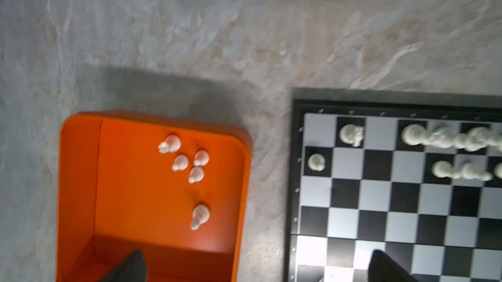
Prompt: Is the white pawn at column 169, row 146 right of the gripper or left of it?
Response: left

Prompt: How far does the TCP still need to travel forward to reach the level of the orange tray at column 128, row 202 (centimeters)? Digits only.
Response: 15.8

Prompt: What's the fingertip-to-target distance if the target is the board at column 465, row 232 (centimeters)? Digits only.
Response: 28.3

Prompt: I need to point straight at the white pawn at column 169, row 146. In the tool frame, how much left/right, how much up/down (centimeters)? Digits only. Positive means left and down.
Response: (9.2, 4.5)

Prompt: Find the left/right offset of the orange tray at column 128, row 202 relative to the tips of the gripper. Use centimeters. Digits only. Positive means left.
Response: 15.4

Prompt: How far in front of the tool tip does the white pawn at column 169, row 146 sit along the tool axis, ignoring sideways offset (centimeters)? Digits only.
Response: 16.0

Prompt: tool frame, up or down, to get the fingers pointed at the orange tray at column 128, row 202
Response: down

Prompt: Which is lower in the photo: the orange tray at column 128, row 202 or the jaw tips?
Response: the jaw tips

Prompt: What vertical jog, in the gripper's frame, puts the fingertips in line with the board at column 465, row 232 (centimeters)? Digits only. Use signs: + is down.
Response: 12.1

